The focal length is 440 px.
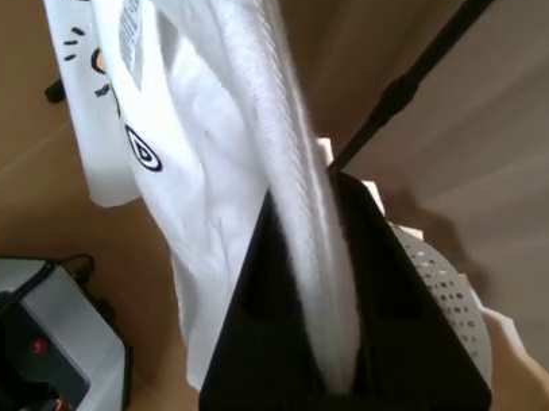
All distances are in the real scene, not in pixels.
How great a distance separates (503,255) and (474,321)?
206 millimetres

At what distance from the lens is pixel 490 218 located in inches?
42.79

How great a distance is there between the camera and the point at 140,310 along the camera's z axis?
1.188 m

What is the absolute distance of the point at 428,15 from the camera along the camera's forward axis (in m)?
0.793

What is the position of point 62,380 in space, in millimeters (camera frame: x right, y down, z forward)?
(-429, 357, 880)

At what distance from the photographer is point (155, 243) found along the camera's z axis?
1.247m

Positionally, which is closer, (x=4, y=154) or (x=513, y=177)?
(x=513, y=177)

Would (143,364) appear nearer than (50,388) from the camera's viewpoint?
No

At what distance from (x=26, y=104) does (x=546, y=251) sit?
147.2cm

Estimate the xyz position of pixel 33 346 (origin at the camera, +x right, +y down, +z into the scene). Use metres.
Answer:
(-0.492, 0.289, 0.885)

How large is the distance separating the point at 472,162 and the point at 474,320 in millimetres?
415

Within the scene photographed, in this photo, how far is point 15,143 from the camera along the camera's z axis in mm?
1239

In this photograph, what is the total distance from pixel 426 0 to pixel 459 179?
0.459 meters

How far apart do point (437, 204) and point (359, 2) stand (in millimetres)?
595

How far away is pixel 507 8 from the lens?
650 millimetres

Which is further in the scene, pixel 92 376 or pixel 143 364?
pixel 143 364

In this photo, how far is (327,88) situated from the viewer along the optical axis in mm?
1187

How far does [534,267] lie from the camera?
110.2 cm

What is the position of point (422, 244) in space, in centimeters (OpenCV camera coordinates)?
(39.2, 10.4, 112.9)

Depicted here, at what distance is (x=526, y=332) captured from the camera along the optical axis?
1.367m

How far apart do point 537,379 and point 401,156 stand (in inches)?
37.24
